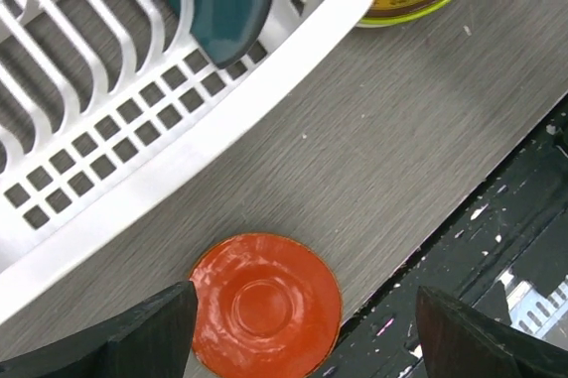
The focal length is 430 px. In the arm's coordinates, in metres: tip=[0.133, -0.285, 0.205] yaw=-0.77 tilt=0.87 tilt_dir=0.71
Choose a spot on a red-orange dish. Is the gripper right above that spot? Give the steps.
Red-orange dish: at (266, 285)
Where the gripper would land: (278, 261)
Gap right in the image ≈ -0.009 m
Gap up in the image ≈ -0.019 m
Image right, in the arm's axes = (cos(yaw), sin(yaw)) = (cos(-0.77), sin(-0.77)) = (0.718, -0.696)
Image up, in the arm's axes = (-sin(yaw), cos(yaw)) = (0.696, 0.718)
Move = gap right * image right + gap up * image up = -0.009 * (0.718, -0.696) + (-0.019) * (0.696, 0.718) = (-0.020, -0.007) m
Target = tip + move = (0.133, -0.285) + (-0.020, -0.007) = (0.113, -0.292) m
Length of the move = sqrt((-0.020)^2 + (-0.007)^2) = 0.021 m
Lined up (within 0.02 m)? 0.021 >= 0.02, so no
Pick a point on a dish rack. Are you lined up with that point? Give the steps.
Dish rack: at (26, 178)
Where the gripper would land: (278, 261)
Gap right in the image ≈ -0.180 m
Gap up in the image ≈ 0.059 m
Image right, in the arm's axes = (cos(yaw), sin(yaw)) = (cos(-0.77), sin(-0.77)) = (0.718, -0.696)
Image up, in the arm's axes = (-sin(yaw), cos(yaw)) = (0.696, 0.718)
Move = gap right * image right + gap up * image up = -0.180 * (0.718, -0.696) + 0.059 * (0.696, 0.718) = (-0.088, 0.168) m
Target = tip + move = (0.133, -0.285) + (-0.088, 0.168) = (0.045, -0.117) m
Length of the move = sqrt((-0.088)^2 + 0.168^2) = 0.190 m
Lined up (within 0.02 m)? 0.190 >= 0.02, so no
